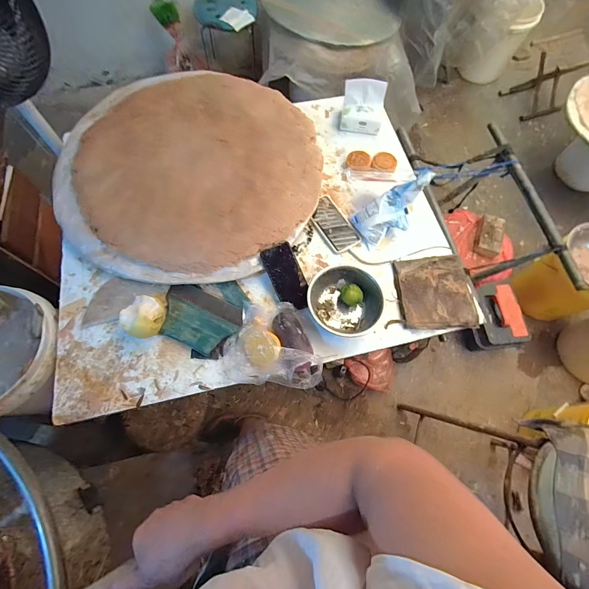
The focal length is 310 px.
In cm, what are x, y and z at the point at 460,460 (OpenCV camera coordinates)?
(66.0, 66.0, 121.7)

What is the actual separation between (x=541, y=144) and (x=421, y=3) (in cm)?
113.4

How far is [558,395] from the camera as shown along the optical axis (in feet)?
4.318

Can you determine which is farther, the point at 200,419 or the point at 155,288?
the point at 200,419

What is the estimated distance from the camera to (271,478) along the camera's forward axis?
0.322 m

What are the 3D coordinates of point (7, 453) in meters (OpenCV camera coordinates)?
(-0.407, 0.225, 0.434)

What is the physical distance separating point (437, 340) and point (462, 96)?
170.8 centimetres

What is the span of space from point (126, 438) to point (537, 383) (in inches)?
65.71

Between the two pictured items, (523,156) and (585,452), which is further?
(523,156)

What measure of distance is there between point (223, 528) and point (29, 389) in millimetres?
587

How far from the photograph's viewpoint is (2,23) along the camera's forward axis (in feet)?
2.082

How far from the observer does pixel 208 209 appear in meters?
0.729

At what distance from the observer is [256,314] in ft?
2.249

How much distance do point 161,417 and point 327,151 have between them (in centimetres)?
98.9

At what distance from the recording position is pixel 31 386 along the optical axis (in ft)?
2.117

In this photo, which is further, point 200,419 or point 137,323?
point 200,419

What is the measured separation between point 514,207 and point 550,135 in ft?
2.364

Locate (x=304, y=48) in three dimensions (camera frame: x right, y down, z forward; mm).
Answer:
(45, -1135, 1412)

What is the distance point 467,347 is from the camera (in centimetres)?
139.5

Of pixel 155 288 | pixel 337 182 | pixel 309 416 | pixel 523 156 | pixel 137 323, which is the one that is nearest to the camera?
pixel 137 323

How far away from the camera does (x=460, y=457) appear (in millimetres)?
1222

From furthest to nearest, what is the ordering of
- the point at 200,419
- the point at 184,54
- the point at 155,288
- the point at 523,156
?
the point at 523,156 > the point at 184,54 > the point at 200,419 > the point at 155,288

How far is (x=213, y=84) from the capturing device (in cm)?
91.3
